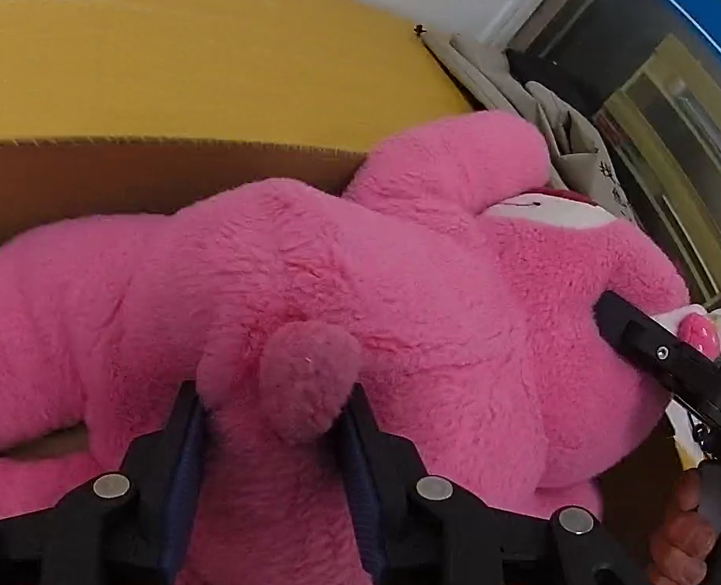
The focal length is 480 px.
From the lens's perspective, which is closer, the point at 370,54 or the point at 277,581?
the point at 277,581

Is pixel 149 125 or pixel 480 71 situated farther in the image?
pixel 480 71

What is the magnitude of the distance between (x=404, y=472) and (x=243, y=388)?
45 mm

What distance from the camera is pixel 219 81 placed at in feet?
1.08

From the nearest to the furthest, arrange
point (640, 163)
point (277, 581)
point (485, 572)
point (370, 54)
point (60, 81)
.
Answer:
1. point (485, 572)
2. point (277, 581)
3. point (60, 81)
4. point (370, 54)
5. point (640, 163)

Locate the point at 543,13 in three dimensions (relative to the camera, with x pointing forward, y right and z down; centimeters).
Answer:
(76.7, 38.0, -52.1)

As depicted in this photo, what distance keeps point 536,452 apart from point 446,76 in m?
0.57

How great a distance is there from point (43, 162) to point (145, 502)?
11.1 cm

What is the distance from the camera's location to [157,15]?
33.8 cm

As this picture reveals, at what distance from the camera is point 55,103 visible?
0.23 metres

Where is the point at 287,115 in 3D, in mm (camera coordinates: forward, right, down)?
(350, -54, -137)

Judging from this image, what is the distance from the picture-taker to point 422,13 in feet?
2.26

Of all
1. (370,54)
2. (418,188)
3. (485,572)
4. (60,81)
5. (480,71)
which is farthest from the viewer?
(480,71)

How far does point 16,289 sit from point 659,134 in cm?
94.3

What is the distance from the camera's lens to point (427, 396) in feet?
0.40

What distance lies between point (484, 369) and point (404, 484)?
6.6cm

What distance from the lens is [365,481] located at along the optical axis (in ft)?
0.28

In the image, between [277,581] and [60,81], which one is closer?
[277,581]

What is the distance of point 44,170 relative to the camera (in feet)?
0.41

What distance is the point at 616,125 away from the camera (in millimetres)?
784

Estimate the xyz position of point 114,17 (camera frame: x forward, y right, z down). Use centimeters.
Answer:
(30.5, -19.1, -22.6)

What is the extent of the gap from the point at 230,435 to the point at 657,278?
0.21 meters

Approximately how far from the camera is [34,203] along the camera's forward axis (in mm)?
131
